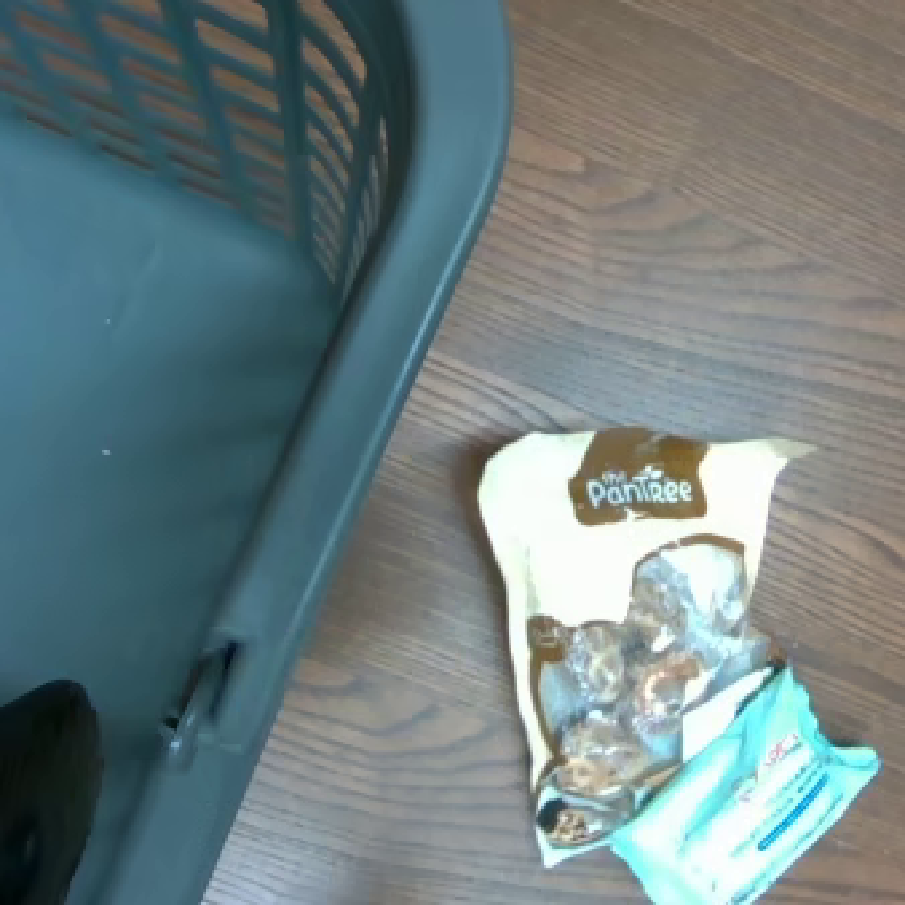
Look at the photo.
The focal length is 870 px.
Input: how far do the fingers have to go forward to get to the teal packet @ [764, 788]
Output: 22.3 centimeters
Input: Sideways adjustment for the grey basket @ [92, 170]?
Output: 20.4 centimeters to the left
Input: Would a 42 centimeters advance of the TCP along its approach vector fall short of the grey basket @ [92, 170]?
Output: no
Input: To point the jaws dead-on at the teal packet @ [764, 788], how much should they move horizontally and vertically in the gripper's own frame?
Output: 10.4 centimeters to the right, 26.2 centimeters down
